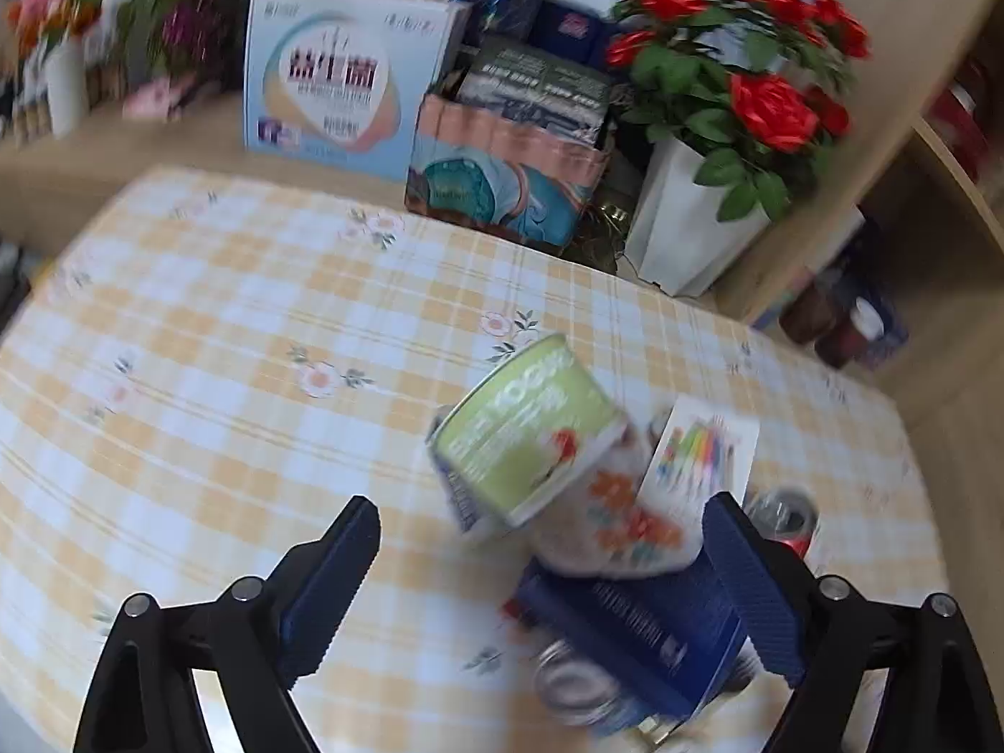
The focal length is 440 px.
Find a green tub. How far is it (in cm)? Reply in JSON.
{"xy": [523, 434], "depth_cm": 17.1}
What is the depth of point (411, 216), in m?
0.422
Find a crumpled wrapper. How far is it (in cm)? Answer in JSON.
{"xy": [612, 531], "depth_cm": 23.2}
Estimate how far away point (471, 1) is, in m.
0.400
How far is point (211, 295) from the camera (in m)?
0.289
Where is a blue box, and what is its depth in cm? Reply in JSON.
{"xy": [649, 624], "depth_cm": 19.7}
